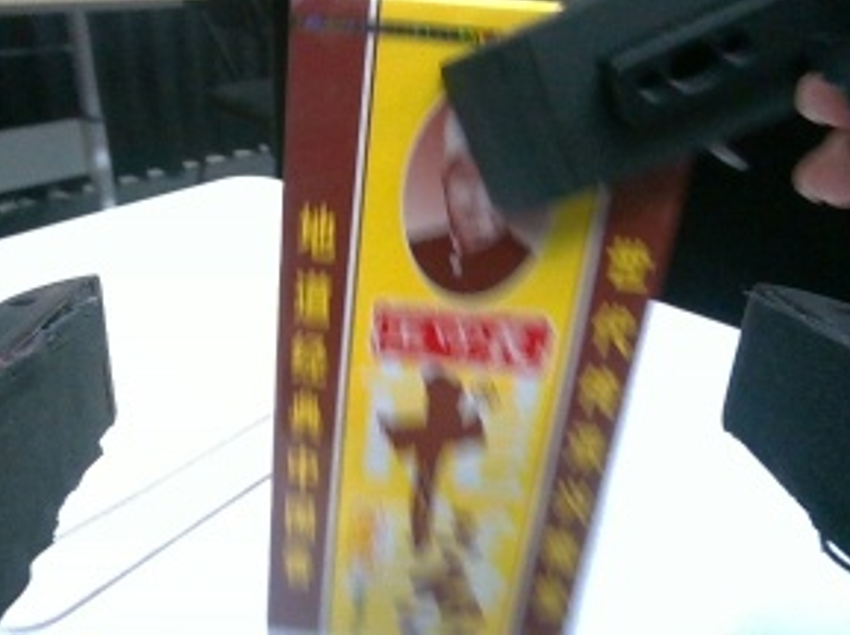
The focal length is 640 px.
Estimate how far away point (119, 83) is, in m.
2.238
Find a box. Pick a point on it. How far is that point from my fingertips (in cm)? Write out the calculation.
Where the fingertips would meet: pixel (413, 325), depth ≈ 11.4 cm
Box: pixel (466, 310), depth ≈ 8.8 cm
Ahead = object depth - fingertip depth = 8.8 - 11.4 = -2.6 cm
Right of the fingertips ≈ 0.5 cm
Down from the fingertips ≈ -0.4 cm
Straight-line distance = sqrt(ahead^2 + right^2 + down^2) = sqrt((-2.6)^2 + 0.5^2 + (-0.4)^2) = 2.7 cm
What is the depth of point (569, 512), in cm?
9.5
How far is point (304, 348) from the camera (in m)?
0.093
